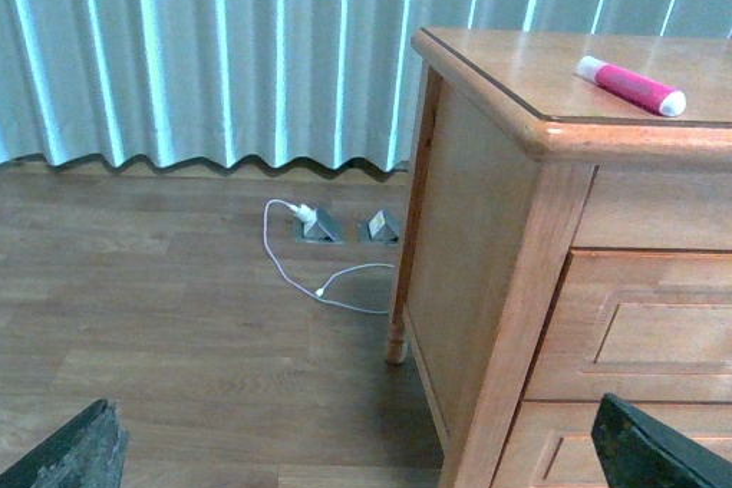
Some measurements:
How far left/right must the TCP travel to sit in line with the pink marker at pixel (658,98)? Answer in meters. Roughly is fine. right by 0.23 meters
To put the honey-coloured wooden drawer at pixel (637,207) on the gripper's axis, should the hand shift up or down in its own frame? down
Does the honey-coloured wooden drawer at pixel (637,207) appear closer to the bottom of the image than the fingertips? no
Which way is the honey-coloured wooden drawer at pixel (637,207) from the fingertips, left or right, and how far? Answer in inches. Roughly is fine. right by 9 inches
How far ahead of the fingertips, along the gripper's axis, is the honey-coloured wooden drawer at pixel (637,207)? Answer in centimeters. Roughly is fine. 31 centimeters
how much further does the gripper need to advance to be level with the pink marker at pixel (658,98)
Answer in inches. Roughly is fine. 12 inches
